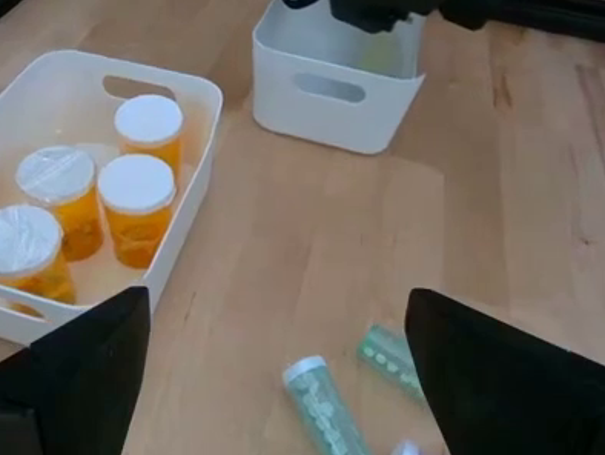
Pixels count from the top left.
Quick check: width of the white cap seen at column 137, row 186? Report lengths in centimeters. 4.4 cm
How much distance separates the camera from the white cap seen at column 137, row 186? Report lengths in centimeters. 29.3 cm
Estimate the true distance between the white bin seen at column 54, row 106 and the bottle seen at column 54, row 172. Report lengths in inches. 4.0 in
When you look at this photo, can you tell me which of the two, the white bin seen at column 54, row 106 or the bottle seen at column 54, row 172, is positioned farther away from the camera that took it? the white bin
